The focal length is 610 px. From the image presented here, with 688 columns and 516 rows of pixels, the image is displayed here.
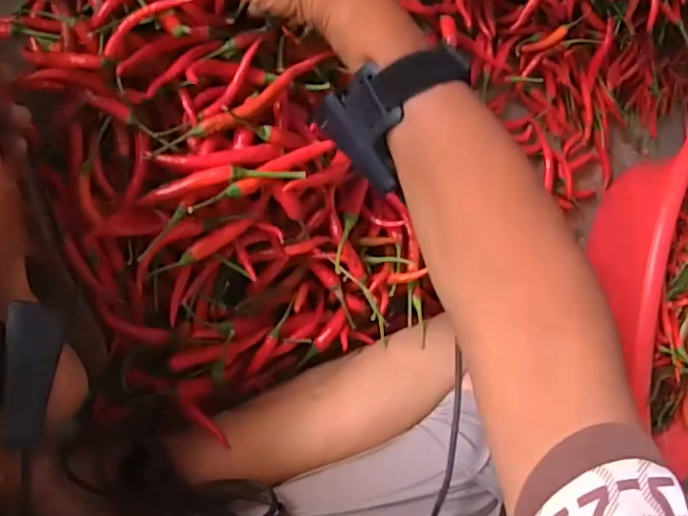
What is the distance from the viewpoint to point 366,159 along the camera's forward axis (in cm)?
37.3

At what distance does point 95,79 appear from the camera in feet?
1.142

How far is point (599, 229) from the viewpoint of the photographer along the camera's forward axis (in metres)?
0.704

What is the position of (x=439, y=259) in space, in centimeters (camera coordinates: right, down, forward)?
(5.0, 0.0, 31.4)

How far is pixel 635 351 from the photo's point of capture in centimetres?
58.2

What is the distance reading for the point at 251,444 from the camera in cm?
42.0

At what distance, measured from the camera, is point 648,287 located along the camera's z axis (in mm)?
579

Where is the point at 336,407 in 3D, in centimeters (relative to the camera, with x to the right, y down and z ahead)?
(-0.4, 10.5, 42.4)

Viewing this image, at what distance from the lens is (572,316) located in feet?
0.872

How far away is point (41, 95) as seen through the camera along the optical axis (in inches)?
14.12

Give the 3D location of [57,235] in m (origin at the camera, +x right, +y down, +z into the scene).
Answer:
(-0.181, -0.019, 0.360)

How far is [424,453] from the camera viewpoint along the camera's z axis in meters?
0.426
